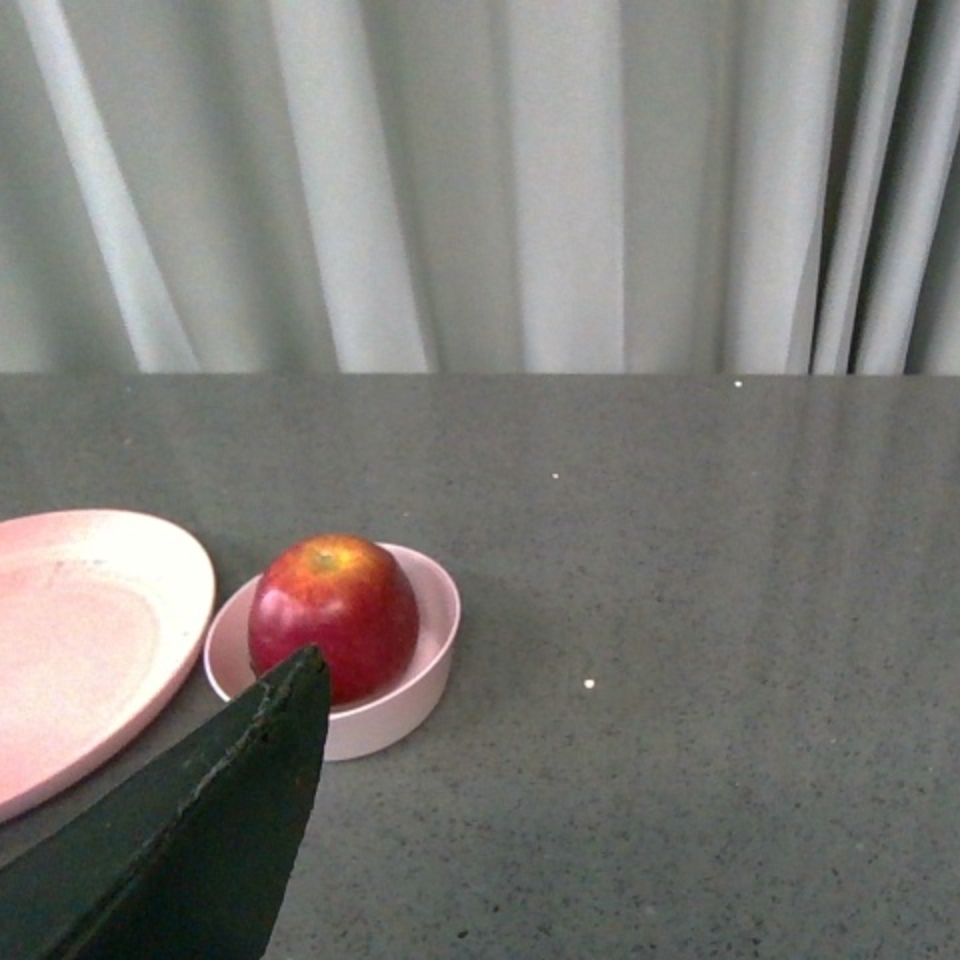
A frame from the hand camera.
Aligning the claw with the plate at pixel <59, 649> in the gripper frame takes 29.8 cm to the left and 21.9 cm down.
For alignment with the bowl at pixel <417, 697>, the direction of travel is left.
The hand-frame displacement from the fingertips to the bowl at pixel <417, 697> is 9.1 cm to the left, 20.0 cm down and 19.7 cm forward.
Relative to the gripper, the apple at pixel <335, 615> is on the left.
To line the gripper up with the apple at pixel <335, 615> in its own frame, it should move 12.3 cm to the left and 15.5 cm down.
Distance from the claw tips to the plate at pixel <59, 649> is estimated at 44.6 cm.
